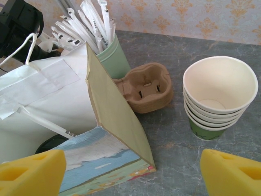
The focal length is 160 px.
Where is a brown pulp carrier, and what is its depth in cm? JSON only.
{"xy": [145, 88], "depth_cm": 39.9}
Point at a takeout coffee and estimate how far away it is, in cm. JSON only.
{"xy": [49, 143], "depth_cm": 28.9}
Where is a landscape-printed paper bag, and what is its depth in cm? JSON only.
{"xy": [114, 122], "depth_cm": 16.9}
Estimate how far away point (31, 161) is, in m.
0.074
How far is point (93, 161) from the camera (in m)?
0.174
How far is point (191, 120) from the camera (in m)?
0.281
